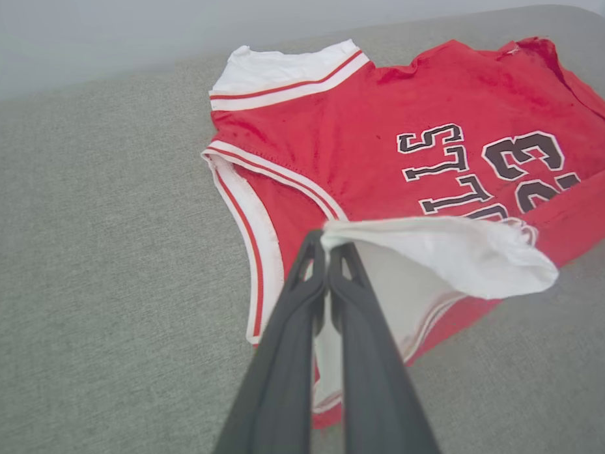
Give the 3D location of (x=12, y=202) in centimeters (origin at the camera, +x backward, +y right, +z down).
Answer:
(-26.5, -22.4, -1.9)

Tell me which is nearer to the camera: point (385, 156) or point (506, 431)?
point (506, 431)

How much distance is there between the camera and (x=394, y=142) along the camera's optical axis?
278mm

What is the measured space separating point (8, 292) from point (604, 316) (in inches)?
16.48

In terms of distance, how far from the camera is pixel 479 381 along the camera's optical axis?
0.639 feet

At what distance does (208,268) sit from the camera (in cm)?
22.8

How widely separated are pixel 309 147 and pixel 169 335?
0.175 metres

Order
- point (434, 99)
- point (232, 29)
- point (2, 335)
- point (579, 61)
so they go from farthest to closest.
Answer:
point (232, 29), point (579, 61), point (434, 99), point (2, 335)

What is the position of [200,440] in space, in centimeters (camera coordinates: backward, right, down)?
(-18.4, -5.5, 11.7)

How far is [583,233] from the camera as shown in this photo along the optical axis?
22.5 cm

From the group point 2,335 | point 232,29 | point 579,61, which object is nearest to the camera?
point 2,335

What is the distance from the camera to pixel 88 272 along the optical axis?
23.1cm

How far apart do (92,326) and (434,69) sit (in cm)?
37.8

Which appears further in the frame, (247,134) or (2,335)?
(247,134)

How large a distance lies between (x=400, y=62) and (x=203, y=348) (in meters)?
0.347

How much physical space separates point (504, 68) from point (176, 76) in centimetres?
35.4

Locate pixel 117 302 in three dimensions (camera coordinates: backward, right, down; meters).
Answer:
(-0.220, -0.118, 0.048)

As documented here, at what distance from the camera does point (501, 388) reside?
0.193 m

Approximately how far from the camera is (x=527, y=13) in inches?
17.09

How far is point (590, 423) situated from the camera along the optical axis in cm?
18.5

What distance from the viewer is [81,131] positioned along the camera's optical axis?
30.5cm

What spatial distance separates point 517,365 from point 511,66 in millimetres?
320

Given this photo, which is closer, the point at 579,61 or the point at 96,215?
the point at 96,215
